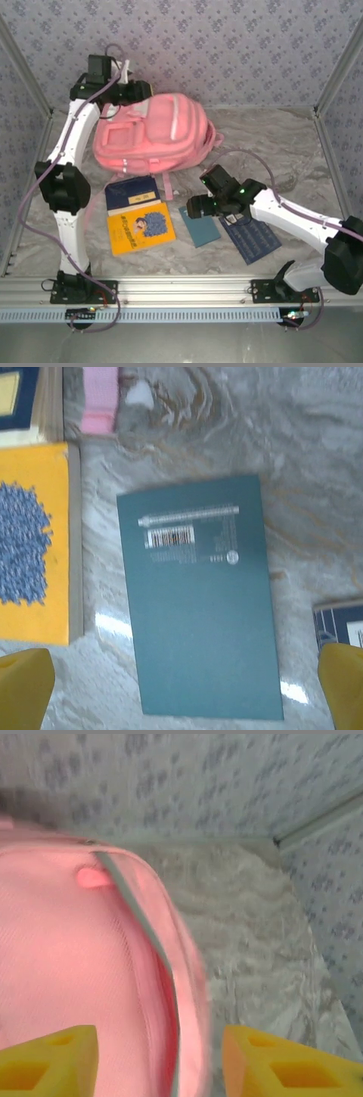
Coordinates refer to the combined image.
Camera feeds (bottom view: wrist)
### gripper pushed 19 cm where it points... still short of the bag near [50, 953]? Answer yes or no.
no

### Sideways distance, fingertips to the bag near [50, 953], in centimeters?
7.3 to the left

